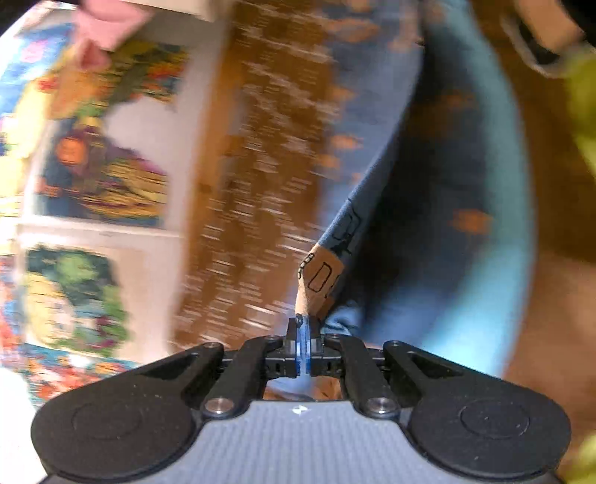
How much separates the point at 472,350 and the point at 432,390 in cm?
12.8

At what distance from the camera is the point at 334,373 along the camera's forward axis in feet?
0.319

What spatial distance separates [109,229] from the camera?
1.729ft

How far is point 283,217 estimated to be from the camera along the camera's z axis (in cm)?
39.4

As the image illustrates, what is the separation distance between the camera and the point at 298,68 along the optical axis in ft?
1.337

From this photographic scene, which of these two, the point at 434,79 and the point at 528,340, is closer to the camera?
the point at 528,340

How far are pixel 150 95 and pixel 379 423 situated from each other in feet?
2.539

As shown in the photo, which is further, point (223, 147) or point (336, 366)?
point (223, 147)

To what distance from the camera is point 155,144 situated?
21.96 inches

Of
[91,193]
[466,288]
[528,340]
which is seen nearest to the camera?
[528,340]

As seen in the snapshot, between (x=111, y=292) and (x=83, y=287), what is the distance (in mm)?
79

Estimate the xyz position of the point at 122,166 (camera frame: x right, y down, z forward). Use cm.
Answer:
(-42.4, -21.7, 52.9)

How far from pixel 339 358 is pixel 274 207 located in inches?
13.72

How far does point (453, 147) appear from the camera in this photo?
0.198 metres

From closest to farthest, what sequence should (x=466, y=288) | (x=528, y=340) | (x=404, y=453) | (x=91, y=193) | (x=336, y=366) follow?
(x=404, y=453), (x=336, y=366), (x=528, y=340), (x=466, y=288), (x=91, y=193)

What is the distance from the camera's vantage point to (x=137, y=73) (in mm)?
511

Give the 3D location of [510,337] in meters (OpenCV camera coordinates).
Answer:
(0.135, 0.051, 0.134)

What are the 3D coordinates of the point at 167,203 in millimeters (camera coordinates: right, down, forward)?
(-311, -126, 580)

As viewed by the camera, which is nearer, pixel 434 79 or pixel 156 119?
pixel 434 79

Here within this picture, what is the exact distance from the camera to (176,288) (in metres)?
0.597

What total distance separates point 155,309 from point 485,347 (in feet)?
2.088

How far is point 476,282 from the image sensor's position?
17.3 centimetres

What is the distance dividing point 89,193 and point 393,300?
2.197ft
